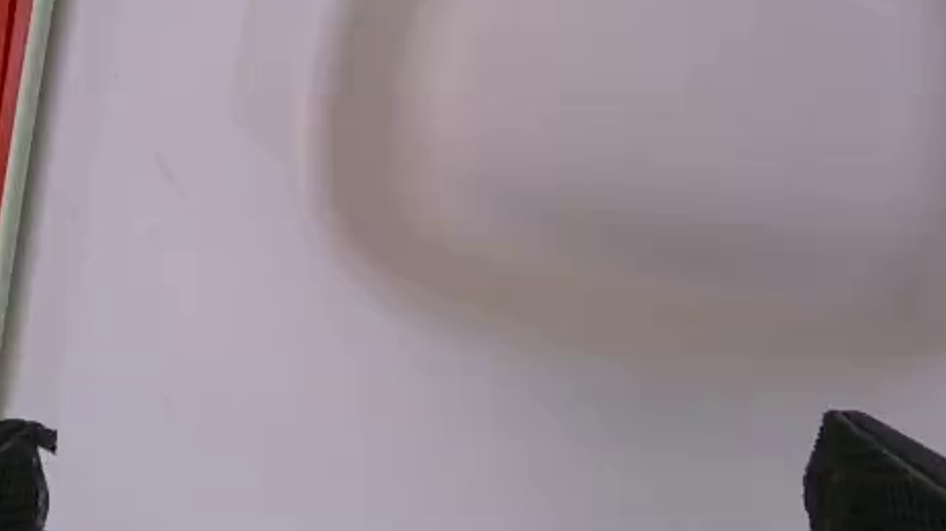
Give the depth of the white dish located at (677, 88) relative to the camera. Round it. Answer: 24 centimetres
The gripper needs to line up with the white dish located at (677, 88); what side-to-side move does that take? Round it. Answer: Right by 7 centimetres
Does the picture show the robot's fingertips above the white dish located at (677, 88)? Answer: No
